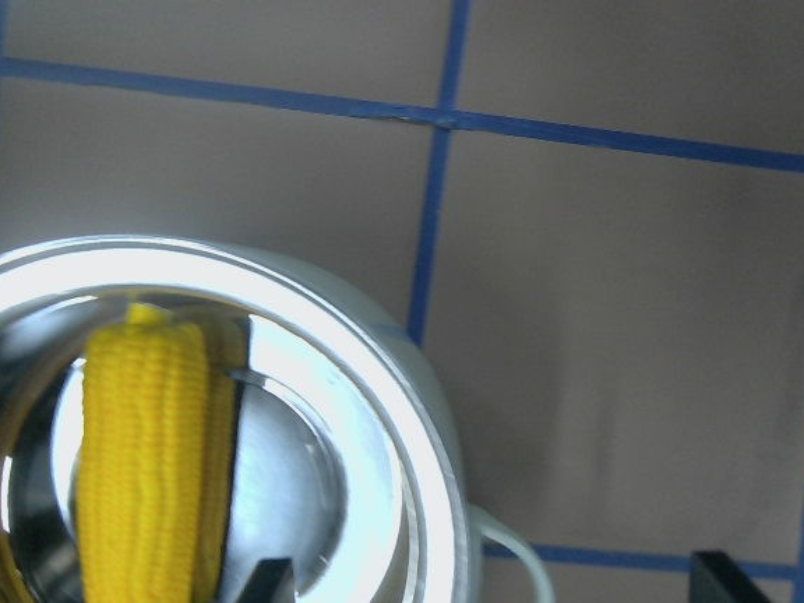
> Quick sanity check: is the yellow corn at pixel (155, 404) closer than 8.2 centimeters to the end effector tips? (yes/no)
no
